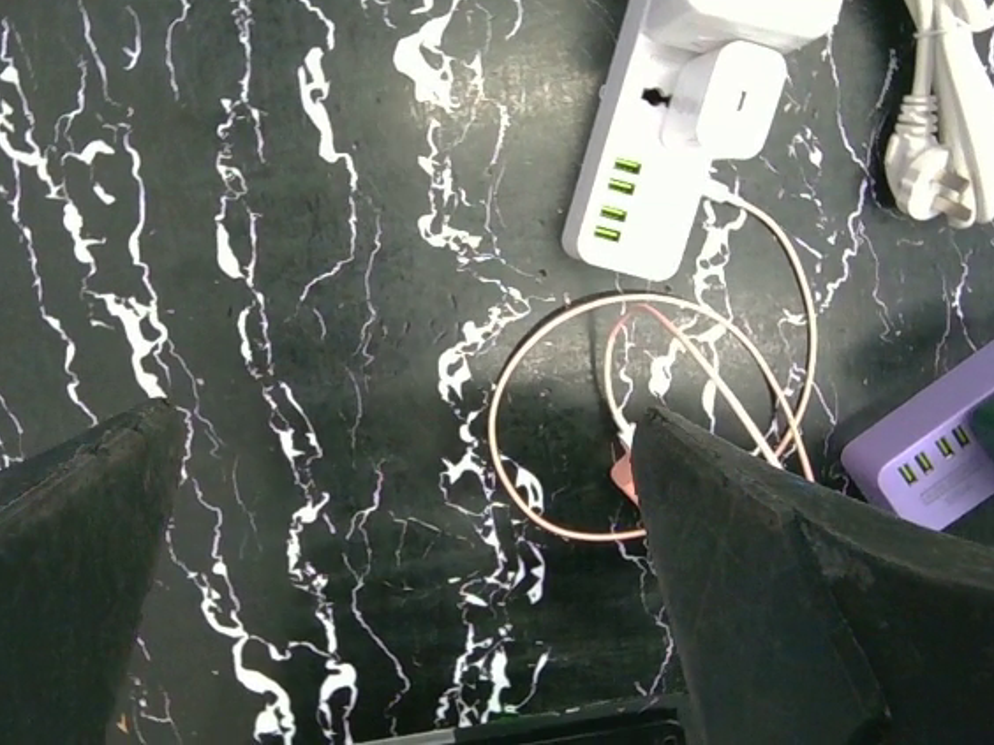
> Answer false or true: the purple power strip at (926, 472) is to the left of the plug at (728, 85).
false
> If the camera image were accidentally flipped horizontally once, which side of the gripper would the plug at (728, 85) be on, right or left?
left
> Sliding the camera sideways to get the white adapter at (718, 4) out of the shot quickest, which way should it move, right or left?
left
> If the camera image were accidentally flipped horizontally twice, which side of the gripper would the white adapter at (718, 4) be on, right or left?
right
